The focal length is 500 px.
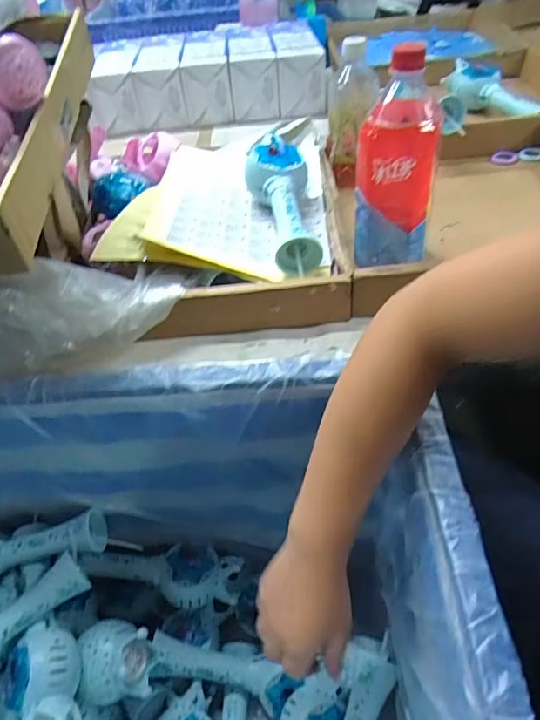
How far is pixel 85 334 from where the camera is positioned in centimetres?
46.7

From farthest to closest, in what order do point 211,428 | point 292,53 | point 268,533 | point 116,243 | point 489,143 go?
point 292,53, point 489,143, point 268,533, point 116,243, point 211,428

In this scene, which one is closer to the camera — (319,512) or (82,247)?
(319,512)

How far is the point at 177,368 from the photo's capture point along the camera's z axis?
1.526 ft

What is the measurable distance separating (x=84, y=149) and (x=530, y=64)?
0.943m

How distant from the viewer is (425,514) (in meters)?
0.370

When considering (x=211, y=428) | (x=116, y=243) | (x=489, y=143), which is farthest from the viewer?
(x=489, y=143)

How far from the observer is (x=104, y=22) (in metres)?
1.299

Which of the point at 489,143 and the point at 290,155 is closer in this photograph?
the point at 290,155

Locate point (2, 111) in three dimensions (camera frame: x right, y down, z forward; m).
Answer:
(-0.226, -0.210, 0.425)

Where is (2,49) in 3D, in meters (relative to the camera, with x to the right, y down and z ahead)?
(-0.216, -0.250, 0.406)

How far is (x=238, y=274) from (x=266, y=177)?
6.16 inches

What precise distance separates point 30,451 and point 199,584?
0.855 feet

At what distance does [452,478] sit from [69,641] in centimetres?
42.5

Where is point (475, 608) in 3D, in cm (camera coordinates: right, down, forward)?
(12.4, 15.0, 30.4)

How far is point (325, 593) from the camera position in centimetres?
39.0

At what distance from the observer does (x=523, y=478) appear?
52.7cm

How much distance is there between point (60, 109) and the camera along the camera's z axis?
1.580ft

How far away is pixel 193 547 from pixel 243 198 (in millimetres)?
462

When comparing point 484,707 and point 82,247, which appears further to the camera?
point 82,247

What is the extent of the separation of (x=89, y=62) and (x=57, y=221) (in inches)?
8.55

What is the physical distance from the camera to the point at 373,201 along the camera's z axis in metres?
0.504

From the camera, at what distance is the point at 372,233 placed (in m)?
0.530
